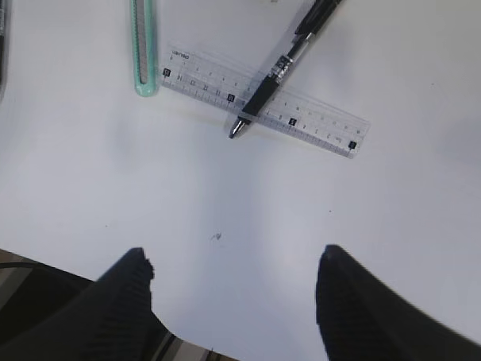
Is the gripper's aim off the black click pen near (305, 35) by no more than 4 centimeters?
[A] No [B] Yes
A

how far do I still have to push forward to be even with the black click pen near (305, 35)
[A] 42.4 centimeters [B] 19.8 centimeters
B

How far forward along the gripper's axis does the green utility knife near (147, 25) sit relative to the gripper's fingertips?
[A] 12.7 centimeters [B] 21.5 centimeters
B

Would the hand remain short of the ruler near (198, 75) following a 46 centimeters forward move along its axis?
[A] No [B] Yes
A

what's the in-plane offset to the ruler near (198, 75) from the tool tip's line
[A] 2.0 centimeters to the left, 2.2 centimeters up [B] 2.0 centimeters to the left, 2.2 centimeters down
A

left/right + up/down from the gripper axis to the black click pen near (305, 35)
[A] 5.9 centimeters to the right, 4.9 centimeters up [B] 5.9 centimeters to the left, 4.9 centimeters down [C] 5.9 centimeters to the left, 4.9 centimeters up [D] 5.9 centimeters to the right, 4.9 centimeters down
A

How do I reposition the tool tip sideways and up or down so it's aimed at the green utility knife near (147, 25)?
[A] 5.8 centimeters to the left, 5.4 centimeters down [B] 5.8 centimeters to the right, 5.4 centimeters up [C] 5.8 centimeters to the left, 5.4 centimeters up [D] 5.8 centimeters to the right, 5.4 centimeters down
C

